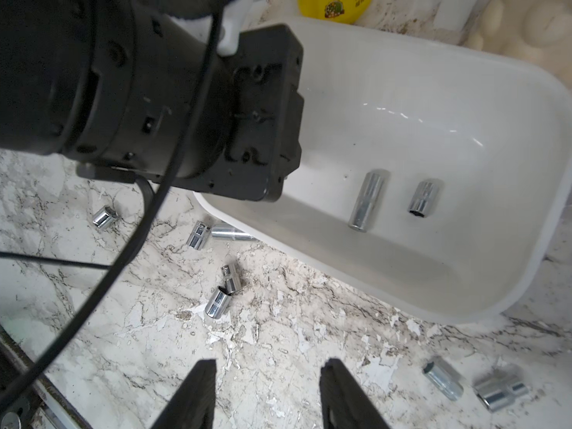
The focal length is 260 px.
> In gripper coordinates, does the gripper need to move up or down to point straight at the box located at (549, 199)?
up
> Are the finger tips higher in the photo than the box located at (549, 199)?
no
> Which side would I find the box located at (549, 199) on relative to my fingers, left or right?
right
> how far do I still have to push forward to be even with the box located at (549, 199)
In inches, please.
3.1
